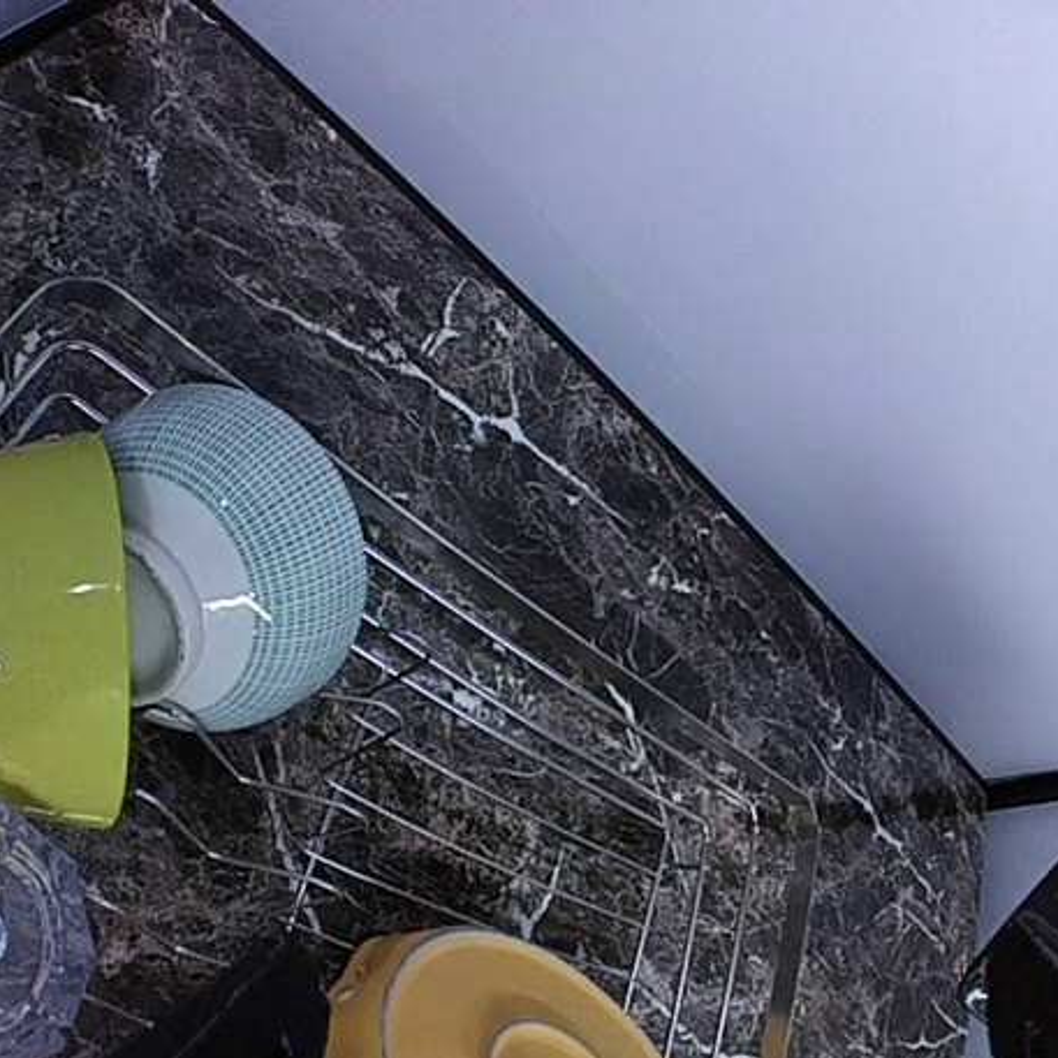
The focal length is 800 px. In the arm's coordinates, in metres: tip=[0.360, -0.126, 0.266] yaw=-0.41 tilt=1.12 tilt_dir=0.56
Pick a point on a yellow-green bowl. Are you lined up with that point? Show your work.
Yellow-green bowl: pixel (24, 623)
Going straight down, the gripper lands at: (157, 887)
Error right in the image ≈ -0.073 m
Error up in the image ≈ 0.058 m
Image right, in the arm's axes = (cos(yaw), sin(yaw)) = (cos(-0.41), sin(-0.41)) = (0.917, -0.399)
Image up, in the arm's axes = (-sin(yaw), cos(yaw)) = (0.399, 0.917)
Move = error right × image right + error up × image up = -0.073 × (0.917, -0.399) + 0.058 × (0.399, 0.917) = (-0.044, 0.082) m
Goal = tip + move = (0.360, -0.126) + (-0.044, 0.082) = (0.316, -0.044) m
Length of the move = √((-0.044)² + 0.082²) = 0.093 m
Lined up (within 0.02 m)? 0.093 ≥ 0.02, so no
